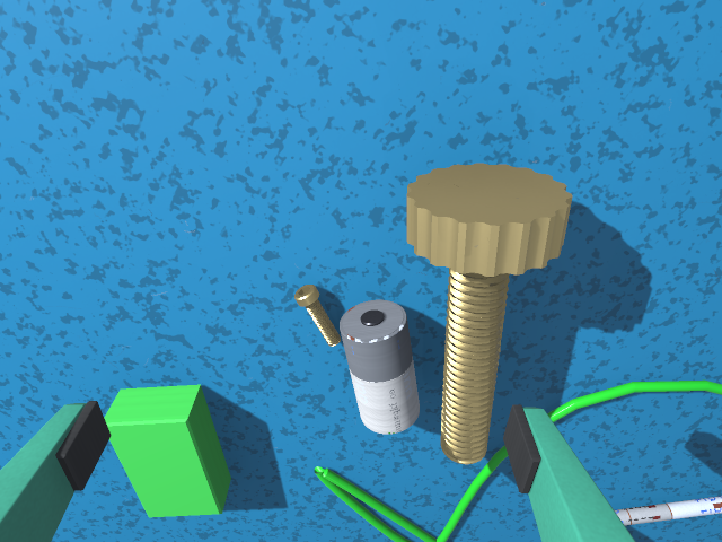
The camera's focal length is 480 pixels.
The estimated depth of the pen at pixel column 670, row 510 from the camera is 10.3 inches.
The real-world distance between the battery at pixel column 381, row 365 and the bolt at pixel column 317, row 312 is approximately 1.3 inches.
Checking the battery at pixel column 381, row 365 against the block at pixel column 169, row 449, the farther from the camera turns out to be the block.
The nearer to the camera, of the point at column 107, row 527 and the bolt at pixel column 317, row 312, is the bolt at pixel column 317, row 312.
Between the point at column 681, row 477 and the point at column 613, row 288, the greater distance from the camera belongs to the point at column 681, row 477.
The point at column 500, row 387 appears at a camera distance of 8.7 inches.
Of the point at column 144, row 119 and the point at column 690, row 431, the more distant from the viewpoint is the point at column 690, row 431.
